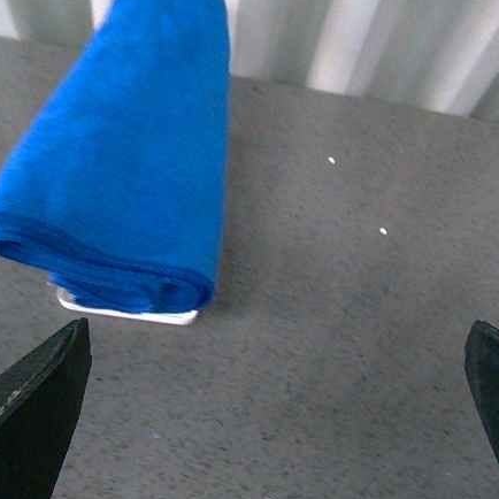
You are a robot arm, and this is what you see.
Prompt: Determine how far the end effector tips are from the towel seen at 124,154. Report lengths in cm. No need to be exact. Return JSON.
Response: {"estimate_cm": 22}

